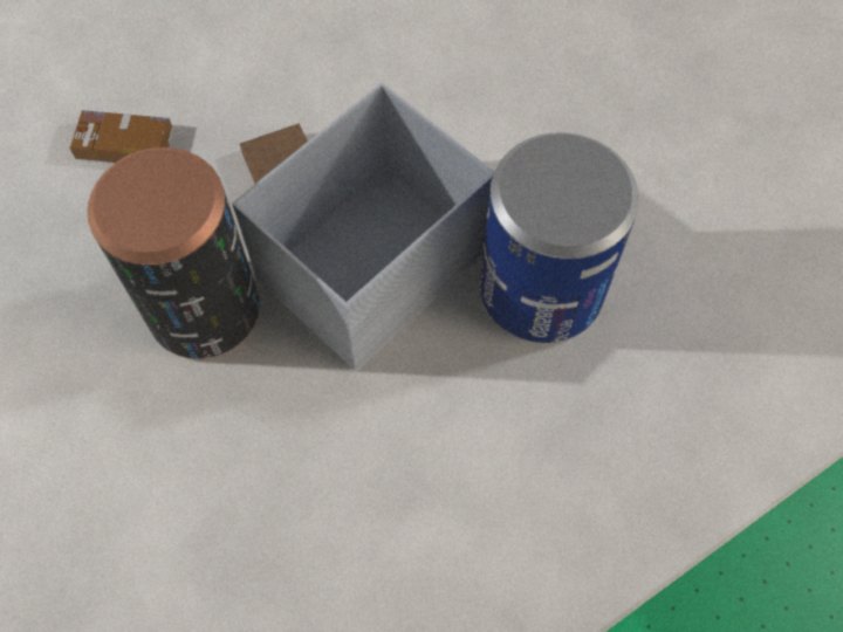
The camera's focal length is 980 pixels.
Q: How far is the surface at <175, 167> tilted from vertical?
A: ~90°
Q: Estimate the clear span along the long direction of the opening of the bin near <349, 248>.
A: ~4.2 in
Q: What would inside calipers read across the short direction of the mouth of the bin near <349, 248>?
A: ~3.3 in
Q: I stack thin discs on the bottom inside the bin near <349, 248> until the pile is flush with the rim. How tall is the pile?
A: ~3.3 in
